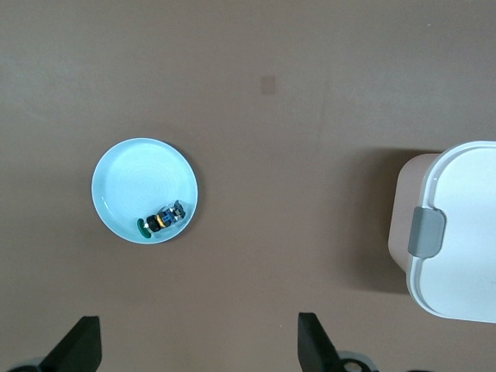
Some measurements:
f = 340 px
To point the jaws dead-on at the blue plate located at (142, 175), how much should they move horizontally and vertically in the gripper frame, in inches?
The alignment correction needed for the blue plate located at (142, 175) in the gripper frame is 5.1 inches left and 2.3 inches up.

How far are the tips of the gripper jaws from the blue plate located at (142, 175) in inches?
The gap between the jaw tips and the blue plate is about 17.6 inches.

